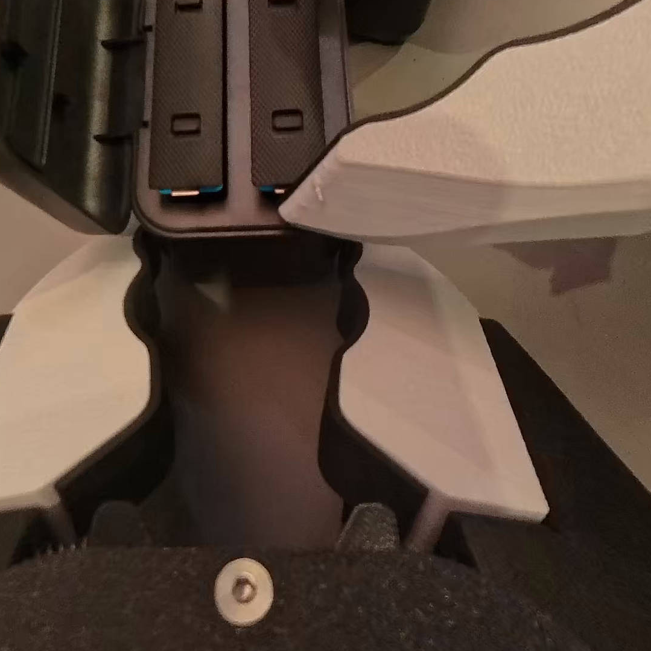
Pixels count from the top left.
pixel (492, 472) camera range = 7.3 cm
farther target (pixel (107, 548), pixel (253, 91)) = pixel (253, 91)
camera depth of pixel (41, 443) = 6.5 cm
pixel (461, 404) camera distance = 8.1 cm
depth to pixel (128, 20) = 10.2 cm
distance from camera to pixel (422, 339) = 9.1 cm
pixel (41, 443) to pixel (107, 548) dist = 2.1 cm
